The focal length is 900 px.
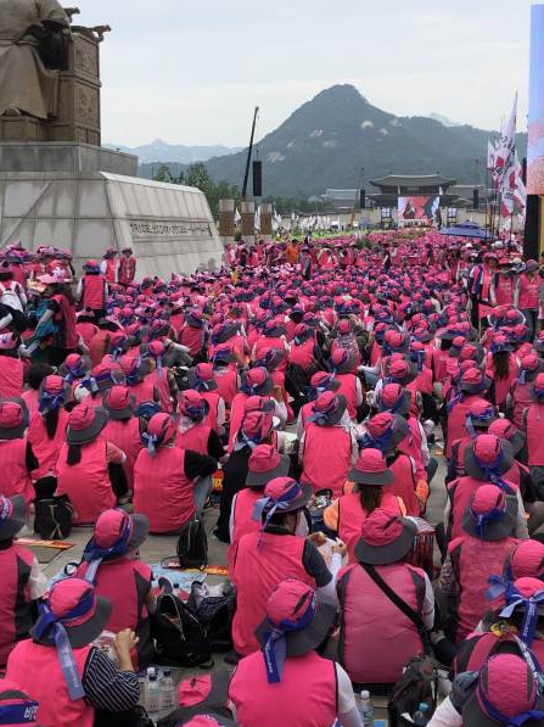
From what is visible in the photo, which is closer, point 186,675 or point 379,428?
point 186,675

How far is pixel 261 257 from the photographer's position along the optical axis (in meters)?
29.4

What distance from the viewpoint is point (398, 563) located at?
182 inches

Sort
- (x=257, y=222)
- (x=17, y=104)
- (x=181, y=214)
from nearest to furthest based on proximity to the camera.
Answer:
(x=17, y=104) → (x=181, y=214) → (x=257, y=222)

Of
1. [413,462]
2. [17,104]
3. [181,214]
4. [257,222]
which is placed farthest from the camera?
[257,222]

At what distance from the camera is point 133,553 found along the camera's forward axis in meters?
4.91

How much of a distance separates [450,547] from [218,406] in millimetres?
3533

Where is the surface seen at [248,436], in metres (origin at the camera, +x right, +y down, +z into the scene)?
(-0.17, 0.54, 6.71)

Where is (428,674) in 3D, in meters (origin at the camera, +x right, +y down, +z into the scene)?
(0.77, 1.52, 4.43)

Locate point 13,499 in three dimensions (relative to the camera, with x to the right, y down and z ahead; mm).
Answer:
(-1695, 895, 6044)

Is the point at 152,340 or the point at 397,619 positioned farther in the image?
the point at 152,340

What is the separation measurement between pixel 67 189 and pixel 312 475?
15.7m

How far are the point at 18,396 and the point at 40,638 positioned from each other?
5.50 metres

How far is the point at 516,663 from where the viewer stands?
9.24 feet

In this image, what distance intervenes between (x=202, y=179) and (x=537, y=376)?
231ft

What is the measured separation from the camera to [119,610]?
4.81 metres

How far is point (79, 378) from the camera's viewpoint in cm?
941

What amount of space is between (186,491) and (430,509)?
237cm

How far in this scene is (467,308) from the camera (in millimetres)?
18843

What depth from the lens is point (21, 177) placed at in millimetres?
21170

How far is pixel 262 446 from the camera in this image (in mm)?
5868

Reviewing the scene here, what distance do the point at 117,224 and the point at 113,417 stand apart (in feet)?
45.6

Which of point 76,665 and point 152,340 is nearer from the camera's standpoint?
point 76,665
